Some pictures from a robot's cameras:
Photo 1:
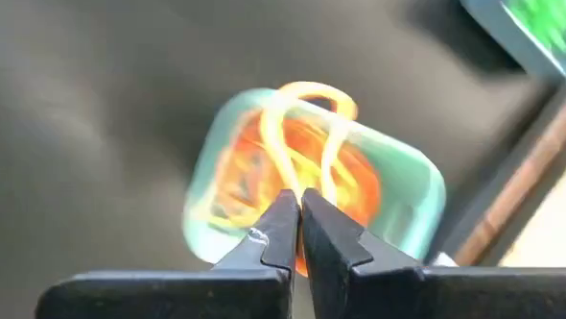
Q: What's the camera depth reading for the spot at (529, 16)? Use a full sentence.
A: The camera's distance to the spot at (529, 16) comes out to 11.1 inches.
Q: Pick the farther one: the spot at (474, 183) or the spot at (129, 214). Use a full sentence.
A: From the camera's viewpoint, the farther of the spot at (474, 183) and the spot at (129, 214) is the spot at (474, 183).
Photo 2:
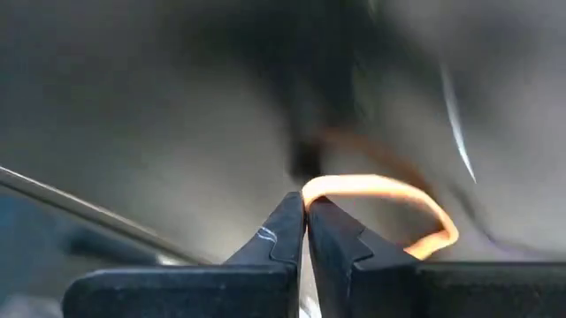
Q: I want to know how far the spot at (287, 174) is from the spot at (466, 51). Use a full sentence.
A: The segment joining the spot at (287, 174) and the spot at (466, 51) has a length of 2.9 inches.
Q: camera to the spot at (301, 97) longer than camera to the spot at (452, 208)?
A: No
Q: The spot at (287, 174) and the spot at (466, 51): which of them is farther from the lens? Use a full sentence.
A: Checking the spot at (287, 174) against the spot at (466, 51), the farther from the camera turns out to be the spot at (287, 174).
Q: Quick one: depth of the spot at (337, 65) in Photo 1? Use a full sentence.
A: The camera sees the spot at (337, 65) in Photo 1 at a depth of 9.8 inches.
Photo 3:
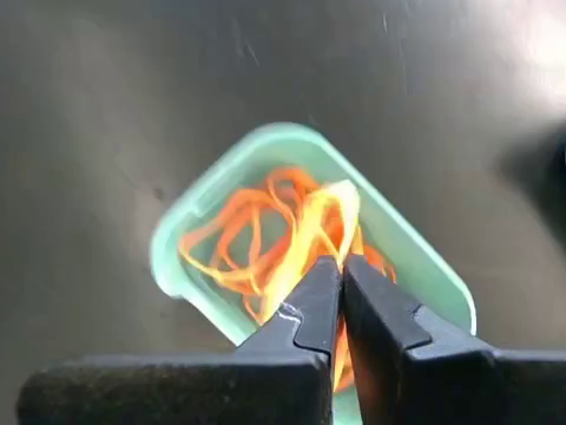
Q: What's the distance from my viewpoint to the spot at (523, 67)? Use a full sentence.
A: The range from the camera to the spot at (523, 67) is 10.8 inches.
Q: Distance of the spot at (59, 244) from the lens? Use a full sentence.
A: Along the camera's viewing axis, the spot at (59, 244) is 9.2 inches out.
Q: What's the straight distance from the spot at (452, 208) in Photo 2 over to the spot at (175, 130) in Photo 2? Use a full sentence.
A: The actual distance between the spot at (452, 208) in Photo 2 and the spot at (175, 130) in Photo 2 is close to 4.7 inches.
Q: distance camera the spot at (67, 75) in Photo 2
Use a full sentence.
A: The camera's distance to the spot at (67, 75) in Photo 2 comes out to 4.0 inches.
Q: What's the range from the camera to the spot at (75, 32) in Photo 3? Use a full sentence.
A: Seen from the camera, the spot at (75, 32) in Photo 3 lies at a depth of 9.5 inches.
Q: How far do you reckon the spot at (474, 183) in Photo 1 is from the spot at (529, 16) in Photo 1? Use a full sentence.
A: A straight line from the spot at (474, 183) in Photo 1 to the spot at (529, 16) in Photo 1 would be 6.3 inches long.
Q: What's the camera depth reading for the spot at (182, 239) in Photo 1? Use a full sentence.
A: The depth of the spot at (182, 239) in Photo 1 is 9.2 inches.
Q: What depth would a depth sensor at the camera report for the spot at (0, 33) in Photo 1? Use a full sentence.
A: In camera coordinates, the spot at (0, 33) in Photo 1 has a depth of 7.1 inches.
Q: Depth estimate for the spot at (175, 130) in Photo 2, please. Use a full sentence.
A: The depth of the spot at (175, 130) in Photo 2 is 4.4 inches.
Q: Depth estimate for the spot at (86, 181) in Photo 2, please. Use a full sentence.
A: In camera coordinates, the spot at (86, 181) in Photo 2 has a depth of 5.4 inches.
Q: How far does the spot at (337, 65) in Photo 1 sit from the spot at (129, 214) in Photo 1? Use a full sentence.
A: The segment joining the spot at (129, 214) in Photo 1 and the spot at (337, 65) in Photo 1 has a length of 7.6 inches.
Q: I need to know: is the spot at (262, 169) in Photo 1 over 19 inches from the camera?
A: No
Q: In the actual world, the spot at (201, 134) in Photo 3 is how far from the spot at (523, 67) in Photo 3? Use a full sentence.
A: Measured point to point, the spot at (201, 134) in Photo 3 and the spot at (523, 67) in Photo 3 are 9.6 inches apart.
